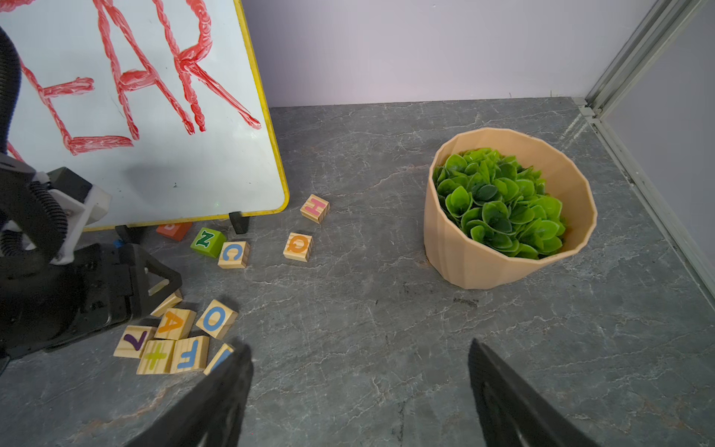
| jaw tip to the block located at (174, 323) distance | 28.3 centimeters |
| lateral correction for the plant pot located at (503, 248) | Right |
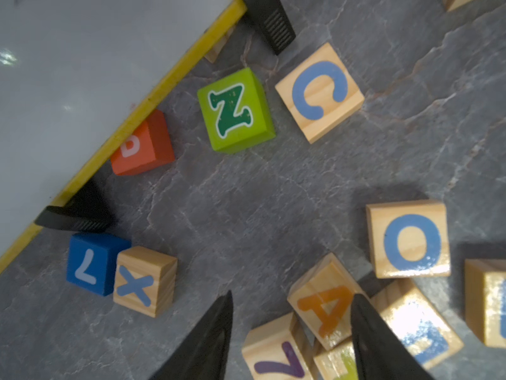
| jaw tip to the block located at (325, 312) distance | 2.0 centimeters |
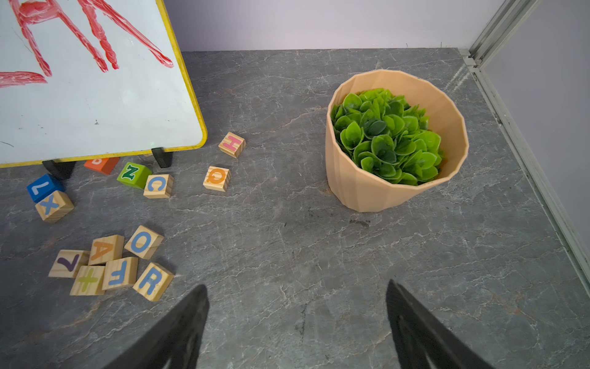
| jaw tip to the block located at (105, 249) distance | 29.1 centimeters |
